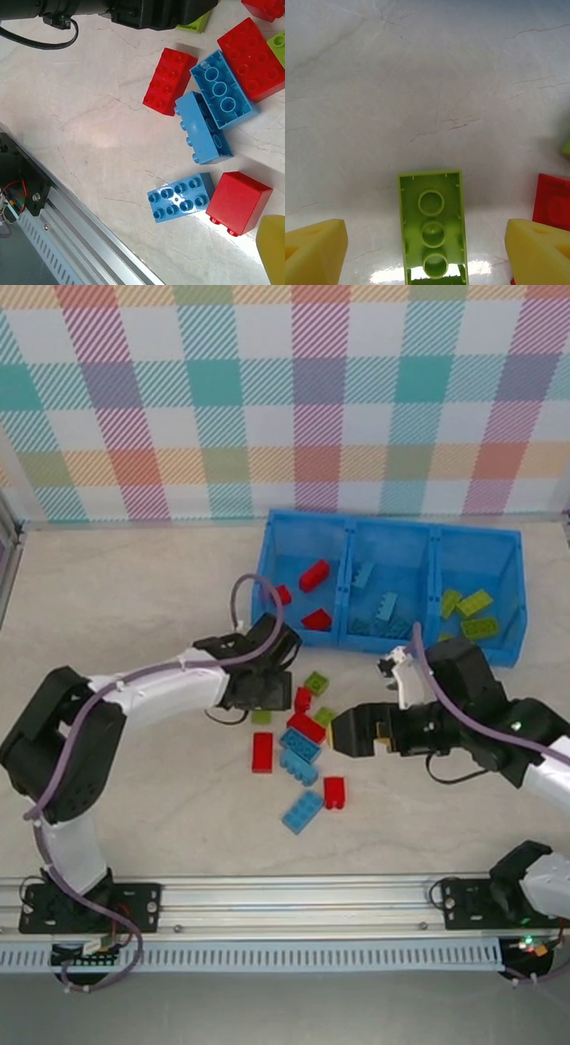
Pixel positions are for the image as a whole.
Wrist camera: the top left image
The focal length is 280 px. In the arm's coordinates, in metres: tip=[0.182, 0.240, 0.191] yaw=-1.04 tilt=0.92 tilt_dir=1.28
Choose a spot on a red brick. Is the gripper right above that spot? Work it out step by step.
Red brick: pixel (238, 203)
Where the gripper would land: (255, 197)
Error right in the image ≈ -0.012 m
Error up in the image ≈ -0.005 m
Image right, in the arm's axes = (cos(yaw), sin(yaw)) = (cos(-1.04), sin(-1.04)) = (0.506, -0.862)
Image up, in the arm's axes = (-sin(yaw), cos(yaw)) = (0.862, 0.506)
Move = error right * image right + error up * image up = -0.012 * (0.506, -0.862) + (-0.005) * (0.862, 0.506) = (-0.010, 0.008) m
Goal = tip + move = (0.182, 0.240) + (-0.010, 0.008) = (0.172, 0.248) m
Distance to move = sqrt((-0.010)^2 + 0.008^2) = 0.013 m
Lined up (within 0.02 m)? 0.013 < 0.02, so yes
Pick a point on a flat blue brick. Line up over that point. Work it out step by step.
Flat blue brick: pixel (180, 198)
Where the gripper would land: (255, 197)
Error right in the image ≈ -0.069 m
Error up in the image ≈ -0.005 m
Image right, in the arm's axes = (cos(yaw), sin(yaw)) = (cos(-1.04), sin(-1.04)) = (0.506, -0.862)
Image up, in the arm's axes = (-sin(yaw), cos(yaw)) = (0.862, 0.506)
Move = error right * image right + error up * image up = -0.069 * (0.506, -0.862) + (-0.005) * (0.862, 0.506) = (-0.039, 0.057) m
Goal = tip + move = (0.182, 0.240) + (-0.039, 0.057) = (0.143, 0.297) m
Distance to move = sqrt((-0.039)^2 + 0.057^2) = 0.069 m
Already lined up (within 0.02 m)? 0.069 >= 0.02, so no
